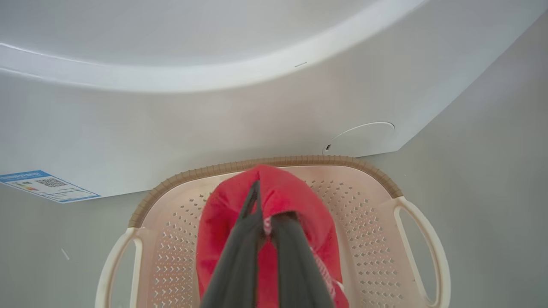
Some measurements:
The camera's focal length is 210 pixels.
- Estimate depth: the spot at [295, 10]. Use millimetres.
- 166mm or so.
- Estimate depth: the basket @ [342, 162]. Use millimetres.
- 267mm or so.
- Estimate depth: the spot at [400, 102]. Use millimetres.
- 248mm or so.
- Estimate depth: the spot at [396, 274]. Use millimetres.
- 215mm or so.
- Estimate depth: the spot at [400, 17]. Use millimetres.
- 160mm or so.
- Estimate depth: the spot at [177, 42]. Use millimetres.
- 180mm or so.
